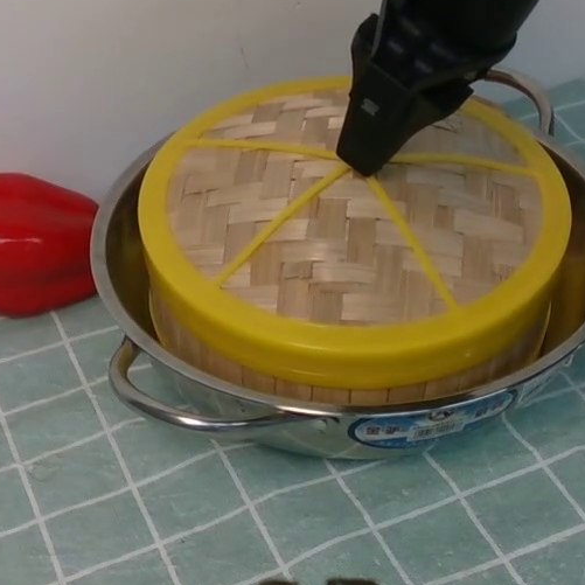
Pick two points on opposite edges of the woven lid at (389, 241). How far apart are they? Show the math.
Physical span ~ 20.7 cm
Opposite edges: (139, 199), (556, 269)
Span in pixels = sqrt((556 - 139)**2 + (269 - 199)**2) = 423 px
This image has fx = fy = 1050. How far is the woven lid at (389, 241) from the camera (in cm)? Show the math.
Depth = focal length * physical span / span in pixels = 1050 * 20.7 / 423 = 51.4 cm
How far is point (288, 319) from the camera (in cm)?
47.3
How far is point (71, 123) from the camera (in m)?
0.606
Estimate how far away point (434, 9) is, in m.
0.416
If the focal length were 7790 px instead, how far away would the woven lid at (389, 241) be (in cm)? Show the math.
Depth = focal length * physical span / span in pixels = 7790 * 20.7 / 423 = 381.2 cm
